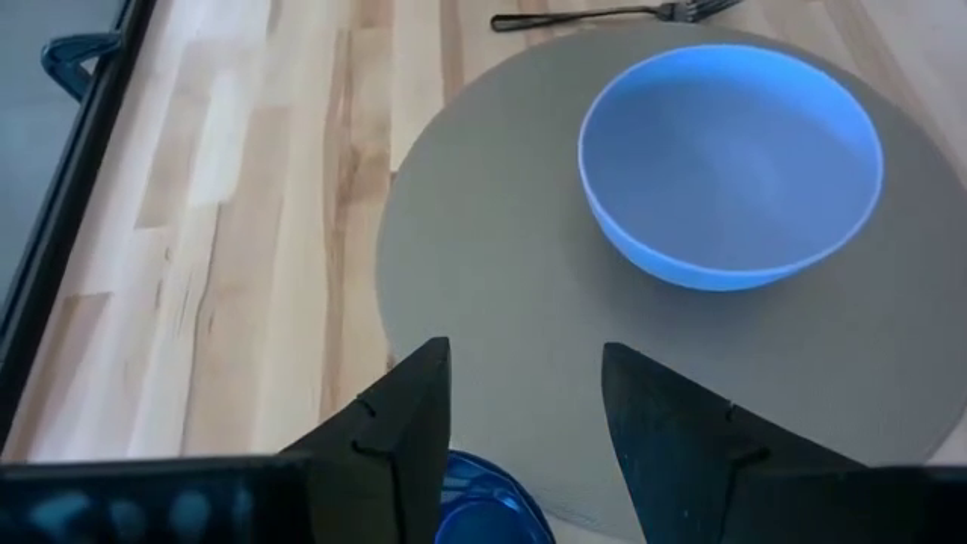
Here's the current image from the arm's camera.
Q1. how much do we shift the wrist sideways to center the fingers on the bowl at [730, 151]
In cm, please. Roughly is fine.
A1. right: 15

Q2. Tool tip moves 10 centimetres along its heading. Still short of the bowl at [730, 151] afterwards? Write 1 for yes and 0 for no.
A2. 1

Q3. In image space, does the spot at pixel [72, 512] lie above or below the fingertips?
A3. below

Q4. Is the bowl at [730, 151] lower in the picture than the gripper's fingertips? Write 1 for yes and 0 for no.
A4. 0

